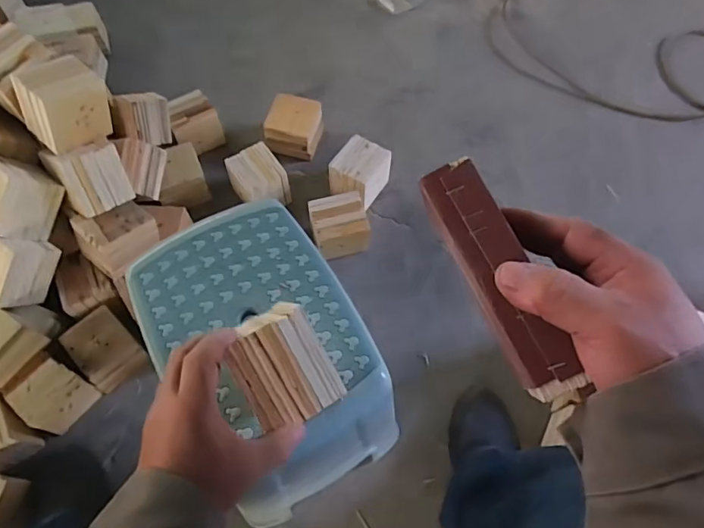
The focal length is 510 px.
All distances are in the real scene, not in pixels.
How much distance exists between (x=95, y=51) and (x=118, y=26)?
0.738ft

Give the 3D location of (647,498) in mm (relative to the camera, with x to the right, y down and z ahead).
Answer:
(141, 112, 242)

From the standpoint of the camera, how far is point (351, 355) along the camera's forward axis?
0.551m

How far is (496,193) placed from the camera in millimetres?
1056

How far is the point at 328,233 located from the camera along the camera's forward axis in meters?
0.895

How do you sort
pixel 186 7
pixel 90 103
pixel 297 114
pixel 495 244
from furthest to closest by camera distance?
pixel 186 7 → pixel 297 114 → pixel 90 103 → pixel 495 244

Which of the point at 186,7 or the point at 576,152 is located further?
the point at 186,7

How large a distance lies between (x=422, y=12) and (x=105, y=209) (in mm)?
895

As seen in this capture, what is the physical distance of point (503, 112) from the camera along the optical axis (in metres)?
1.113

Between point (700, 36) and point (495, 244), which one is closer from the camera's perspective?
point (495, 244)

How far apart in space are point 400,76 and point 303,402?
3.037 ft

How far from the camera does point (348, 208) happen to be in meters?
0.901

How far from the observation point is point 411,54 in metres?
1.193

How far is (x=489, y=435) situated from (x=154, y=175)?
724 millimetres

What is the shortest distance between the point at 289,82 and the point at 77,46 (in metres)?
0.453

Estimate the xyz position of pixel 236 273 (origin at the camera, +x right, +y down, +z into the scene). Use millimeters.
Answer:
(-137, 12, 599)

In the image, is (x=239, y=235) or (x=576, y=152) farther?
(x=576, y=152)

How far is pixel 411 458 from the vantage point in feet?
2.591

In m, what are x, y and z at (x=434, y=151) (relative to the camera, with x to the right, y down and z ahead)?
(0.176, -0.239, 1.082)

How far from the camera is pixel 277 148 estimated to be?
102.9 cm

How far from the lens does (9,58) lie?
76.8 centimetres

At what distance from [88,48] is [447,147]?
841mm

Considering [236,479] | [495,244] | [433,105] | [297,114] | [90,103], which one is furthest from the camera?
[433,105]
